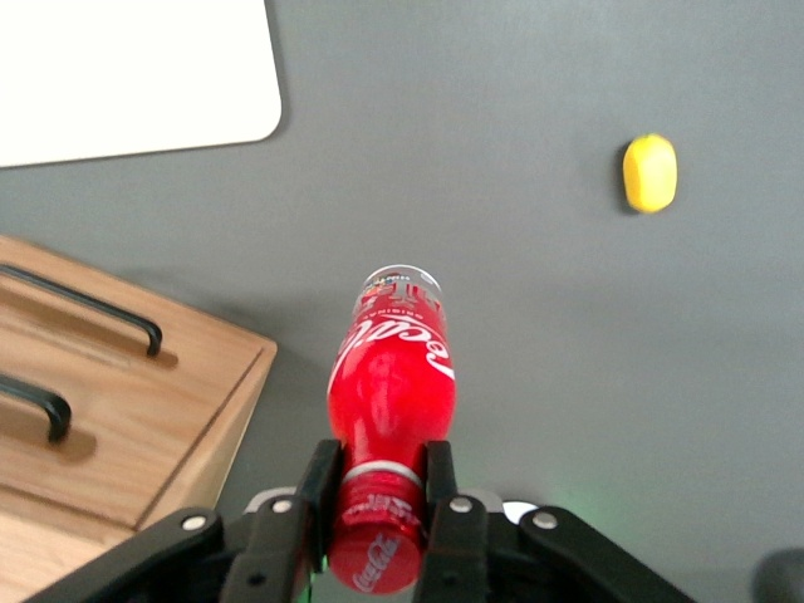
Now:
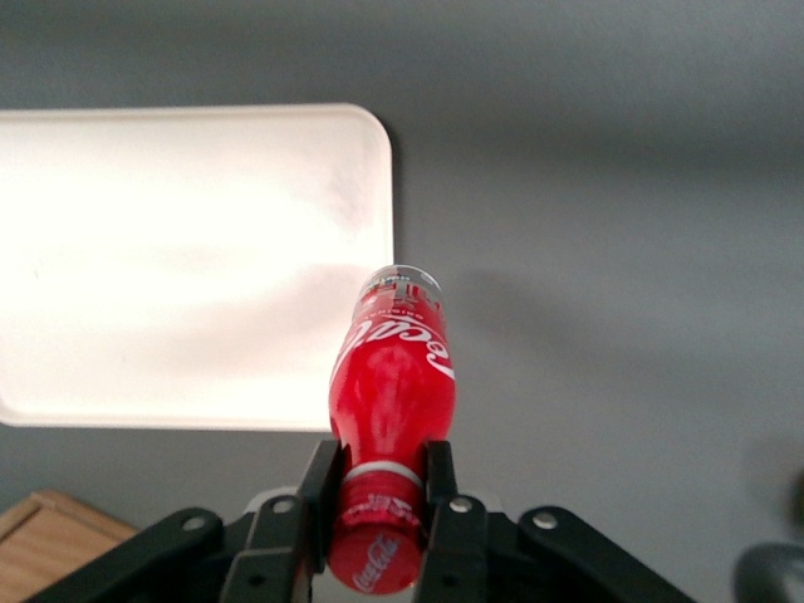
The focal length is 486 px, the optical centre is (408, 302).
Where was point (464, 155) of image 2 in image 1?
out of view
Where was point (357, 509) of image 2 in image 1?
moved
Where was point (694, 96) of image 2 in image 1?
out of view
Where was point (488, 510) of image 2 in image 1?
on the gripper
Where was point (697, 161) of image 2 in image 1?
out of view
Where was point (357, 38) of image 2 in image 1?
out of view
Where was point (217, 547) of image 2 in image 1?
on the gripper
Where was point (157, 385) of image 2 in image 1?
[83, 121]
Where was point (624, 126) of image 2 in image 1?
out of view
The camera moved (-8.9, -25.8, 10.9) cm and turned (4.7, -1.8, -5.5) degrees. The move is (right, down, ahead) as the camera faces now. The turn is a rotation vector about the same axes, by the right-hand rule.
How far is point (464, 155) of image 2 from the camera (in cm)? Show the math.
Same point in image 1: out of view, so can't triangulate
Depth ≈ 37.5 cm
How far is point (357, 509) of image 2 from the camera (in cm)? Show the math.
Same point in image 1: it moved, so can't triangulate
Depth ≈ 12.3 cm
